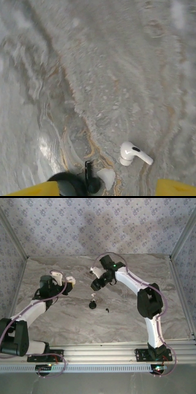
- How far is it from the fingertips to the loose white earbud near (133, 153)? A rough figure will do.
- 9cm
